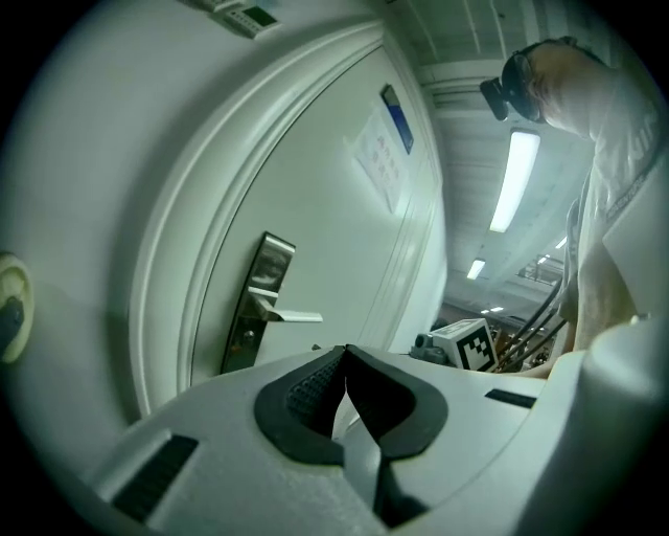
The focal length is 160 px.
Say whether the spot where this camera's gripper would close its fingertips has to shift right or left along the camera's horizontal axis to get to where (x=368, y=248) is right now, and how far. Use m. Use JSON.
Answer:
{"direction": "right", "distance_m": 0.092}

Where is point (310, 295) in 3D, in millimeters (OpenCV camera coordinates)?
(-68, 69, 384)

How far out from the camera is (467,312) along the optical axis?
362.3 cm

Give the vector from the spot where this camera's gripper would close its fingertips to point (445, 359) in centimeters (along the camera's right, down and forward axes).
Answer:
(11.4, 5.1, 3.5)

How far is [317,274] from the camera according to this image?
382 millimetres

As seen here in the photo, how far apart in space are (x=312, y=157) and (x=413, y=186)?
23.82 inches

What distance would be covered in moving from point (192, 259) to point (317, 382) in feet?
0.790

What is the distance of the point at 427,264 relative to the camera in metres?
1.180

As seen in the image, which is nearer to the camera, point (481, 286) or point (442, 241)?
point (442, 241)

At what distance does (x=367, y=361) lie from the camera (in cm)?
8.0

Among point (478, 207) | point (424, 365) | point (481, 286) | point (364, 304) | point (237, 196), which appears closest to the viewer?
point (424, 365)

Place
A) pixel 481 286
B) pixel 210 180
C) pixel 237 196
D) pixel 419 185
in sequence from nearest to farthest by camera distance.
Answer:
1. pixel 210 180
2. pixel 237 196
3. pixel 419 185
4. pixel 481 286

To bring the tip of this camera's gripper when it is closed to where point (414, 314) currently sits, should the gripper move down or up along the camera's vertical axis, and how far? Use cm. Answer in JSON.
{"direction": "down", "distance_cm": 35.3}

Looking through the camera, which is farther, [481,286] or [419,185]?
[481,286]

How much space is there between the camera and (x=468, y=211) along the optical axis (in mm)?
1668

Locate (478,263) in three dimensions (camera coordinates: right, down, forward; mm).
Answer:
(2332, -75, 2131)

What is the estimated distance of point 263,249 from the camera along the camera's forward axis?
26.3 cm

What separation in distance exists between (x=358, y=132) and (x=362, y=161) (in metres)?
0.085

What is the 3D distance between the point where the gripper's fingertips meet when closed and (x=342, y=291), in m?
0.360

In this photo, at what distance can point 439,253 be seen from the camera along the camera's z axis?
1605 millimetres

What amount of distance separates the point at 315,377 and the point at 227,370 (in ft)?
1.025

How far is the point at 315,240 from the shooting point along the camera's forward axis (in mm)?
354

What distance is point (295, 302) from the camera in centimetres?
35.2

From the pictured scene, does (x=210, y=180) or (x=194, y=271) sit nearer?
(x=210, y=180)

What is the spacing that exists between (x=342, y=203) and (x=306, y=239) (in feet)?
0.452

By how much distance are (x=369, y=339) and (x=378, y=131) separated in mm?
837

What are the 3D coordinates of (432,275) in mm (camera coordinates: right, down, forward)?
(982, 85, 1513)
